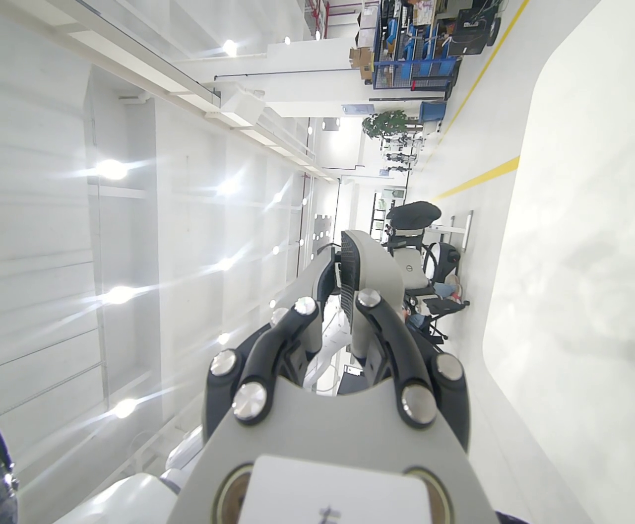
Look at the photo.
how far away is the spot at pixel (567, 202) from the camera in this shot
Tell me briefly.
Looking through the camera, the spot at pixel (567, 202) is about 0.30m away.
How far into the scene is the spot at pixel (90, 436), counting from the camera? Tell me briefly.
From where the picture was taken, the spot at pixel (90, 436) is about 3.38m away.
Quick one: depth of the spot at pixel (205, 212)? Tell me briefly.
The depth of the spot at pixel (205, 212) is 4.62m.
